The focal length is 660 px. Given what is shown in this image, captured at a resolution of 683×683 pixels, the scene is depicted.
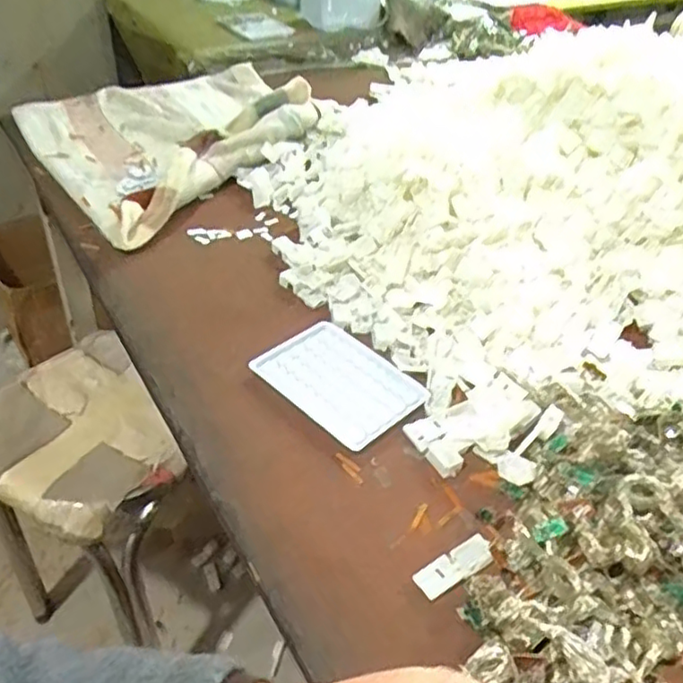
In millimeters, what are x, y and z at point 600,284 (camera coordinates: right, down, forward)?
(257, -56, 659)

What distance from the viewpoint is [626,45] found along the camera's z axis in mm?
843

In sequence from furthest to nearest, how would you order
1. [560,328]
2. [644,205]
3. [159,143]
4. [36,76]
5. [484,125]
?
[36,76], [159,143], [484,125], [644,205], [560,328]

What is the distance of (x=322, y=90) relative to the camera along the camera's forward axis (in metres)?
1.047

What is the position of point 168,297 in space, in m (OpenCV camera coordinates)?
(-0.175, -0.045, 0.675)

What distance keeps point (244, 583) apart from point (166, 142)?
0.807m

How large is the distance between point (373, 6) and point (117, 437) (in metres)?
0.914

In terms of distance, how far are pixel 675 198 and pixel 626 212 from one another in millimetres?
58

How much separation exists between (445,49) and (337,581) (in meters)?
1.116

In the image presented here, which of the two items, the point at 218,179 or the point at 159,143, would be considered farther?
the point at 159,143

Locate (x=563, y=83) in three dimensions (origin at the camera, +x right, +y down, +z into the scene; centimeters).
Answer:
(26.5, -30.7, 79.3)

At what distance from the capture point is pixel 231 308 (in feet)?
2.119

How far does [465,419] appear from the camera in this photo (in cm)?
53.4

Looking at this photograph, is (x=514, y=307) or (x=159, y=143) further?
(x=159, y=143)

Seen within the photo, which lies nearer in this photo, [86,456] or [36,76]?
[86,456]

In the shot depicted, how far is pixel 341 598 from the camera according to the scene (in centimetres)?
42.8

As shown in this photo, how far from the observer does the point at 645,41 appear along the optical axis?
845 mm

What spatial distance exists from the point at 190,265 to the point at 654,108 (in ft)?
1.808

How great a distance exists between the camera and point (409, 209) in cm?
69.6

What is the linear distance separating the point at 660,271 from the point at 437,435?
0.315 metres

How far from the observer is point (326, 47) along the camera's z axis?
3.846 ft

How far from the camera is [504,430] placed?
1.671 ft

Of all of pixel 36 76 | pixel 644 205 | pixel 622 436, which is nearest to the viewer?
pixel 622 436
